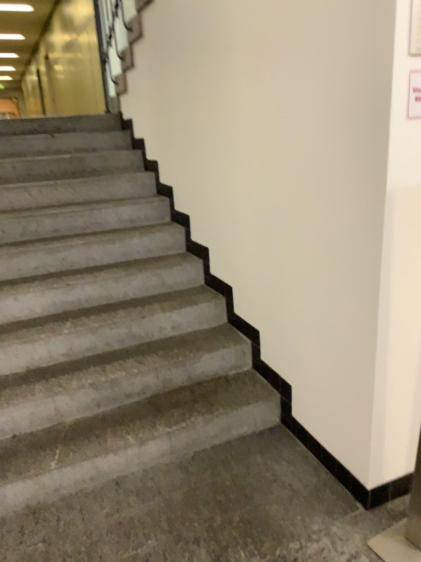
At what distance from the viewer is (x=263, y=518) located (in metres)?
1.74

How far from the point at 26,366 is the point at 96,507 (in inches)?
30.3

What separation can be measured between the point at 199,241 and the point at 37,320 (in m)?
1.07

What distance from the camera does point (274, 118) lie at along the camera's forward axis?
1900 mm

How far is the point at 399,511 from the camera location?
68.9 inches

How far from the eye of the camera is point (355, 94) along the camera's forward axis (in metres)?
1.46

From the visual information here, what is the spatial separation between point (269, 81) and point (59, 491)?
74.3 inches

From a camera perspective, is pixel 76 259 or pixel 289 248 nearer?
pixel 289 248

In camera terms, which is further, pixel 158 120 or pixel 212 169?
pixel 158 120

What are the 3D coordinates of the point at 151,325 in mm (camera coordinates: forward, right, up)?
(2582, -325, -279)

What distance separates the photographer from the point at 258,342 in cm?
243

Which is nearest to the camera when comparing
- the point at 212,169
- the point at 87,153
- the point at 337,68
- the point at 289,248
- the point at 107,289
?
the point at 337,68

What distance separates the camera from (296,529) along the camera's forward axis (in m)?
1.69

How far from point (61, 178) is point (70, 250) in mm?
869

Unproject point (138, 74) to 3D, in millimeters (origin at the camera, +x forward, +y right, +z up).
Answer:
(3535, -545, 1525)

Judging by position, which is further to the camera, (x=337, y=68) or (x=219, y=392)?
(x=219, y=392)

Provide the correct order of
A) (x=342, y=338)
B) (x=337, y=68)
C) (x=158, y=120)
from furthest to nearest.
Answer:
(x=158, y=120)
(x=342, y=338)
(x=337, y=68)

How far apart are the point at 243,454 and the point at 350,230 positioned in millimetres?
1147

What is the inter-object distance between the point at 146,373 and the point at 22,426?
2.00 ft

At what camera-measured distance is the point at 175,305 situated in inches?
107

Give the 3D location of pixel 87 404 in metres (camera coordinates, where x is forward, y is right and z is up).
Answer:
(2.18, -0.57, -0.61)

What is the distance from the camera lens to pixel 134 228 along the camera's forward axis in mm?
3248

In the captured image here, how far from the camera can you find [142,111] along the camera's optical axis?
3.56 metres
